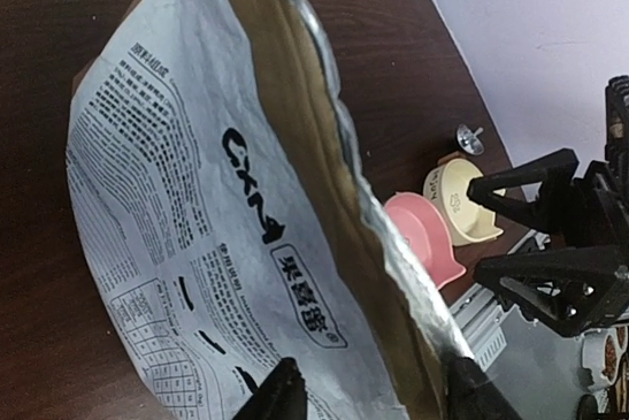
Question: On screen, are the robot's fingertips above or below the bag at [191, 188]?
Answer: In the shot, the robot's fingertips are below the bag at [191, 188].

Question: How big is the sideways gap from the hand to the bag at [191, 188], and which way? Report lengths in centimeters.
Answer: Should be 7.9 cm left.

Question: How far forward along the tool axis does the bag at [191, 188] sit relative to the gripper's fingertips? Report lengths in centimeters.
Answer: It's 7.4 cm.

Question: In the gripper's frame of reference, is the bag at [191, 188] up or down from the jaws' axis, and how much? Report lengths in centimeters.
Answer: Shift 1.9 cm up to line up.

